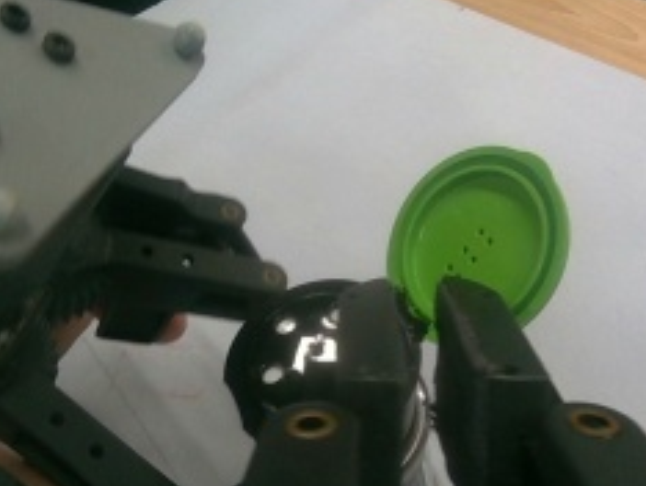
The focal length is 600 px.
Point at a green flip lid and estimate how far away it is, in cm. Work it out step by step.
Position in the image: (484, 236)
Opposite edges: (390, 245), (569, 230)
Apparent size = sqrt((569 - 390)**2 + (245 - 230)**2) = 180 px
True size ~ 3.6 cm
Depth = focal length * true size / apparent size = 600 * 3.6 / 180 = 12.0 cm
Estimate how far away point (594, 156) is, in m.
0.28
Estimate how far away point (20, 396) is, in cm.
9.6
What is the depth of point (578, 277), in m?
0.25
